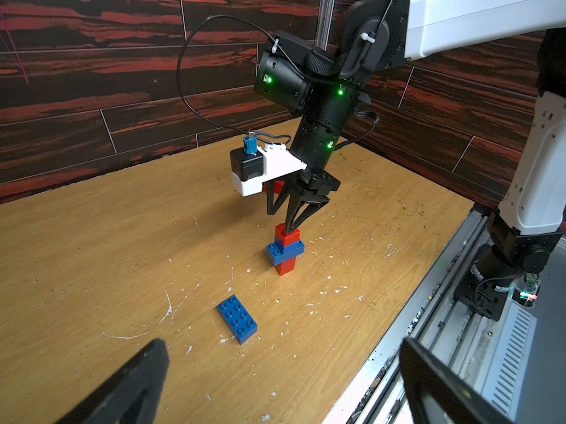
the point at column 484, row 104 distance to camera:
63 cm.
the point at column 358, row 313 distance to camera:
41 cm.
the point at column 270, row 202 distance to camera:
38 cm.
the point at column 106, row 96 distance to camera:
53 cm.
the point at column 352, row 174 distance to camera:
74 cm.
